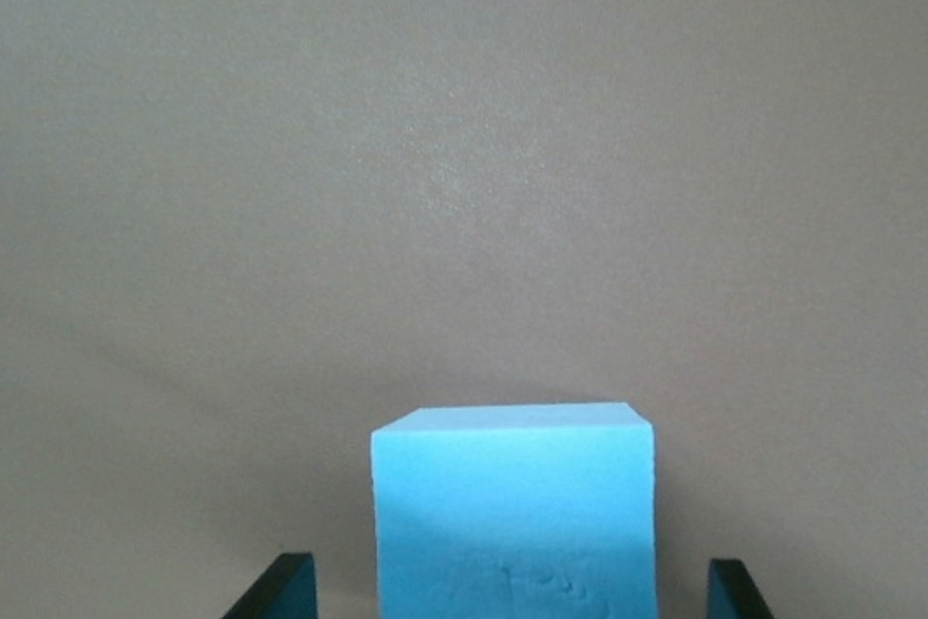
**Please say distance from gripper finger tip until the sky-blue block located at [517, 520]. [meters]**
Approx. 0.025 m.

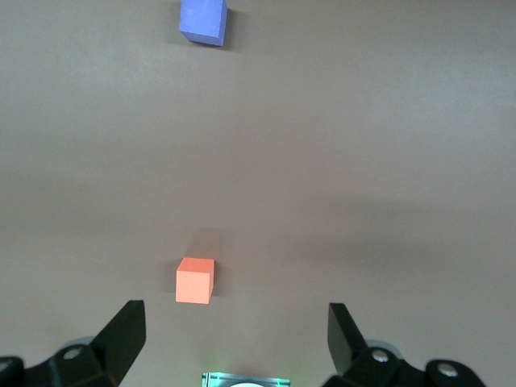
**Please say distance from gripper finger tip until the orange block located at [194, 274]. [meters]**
Approx. 0.422 m.

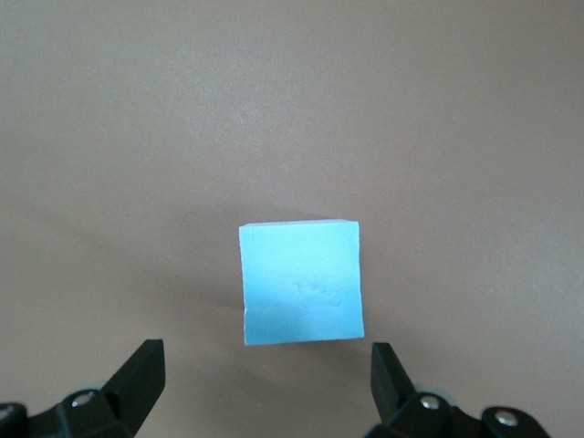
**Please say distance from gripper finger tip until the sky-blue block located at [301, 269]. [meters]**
Approx. 0.042 m.

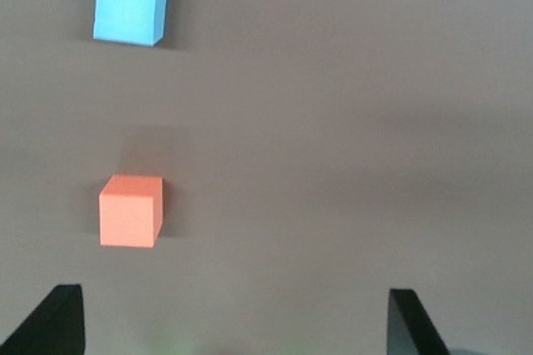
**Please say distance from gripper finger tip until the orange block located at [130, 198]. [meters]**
Approx. 0.445 m.

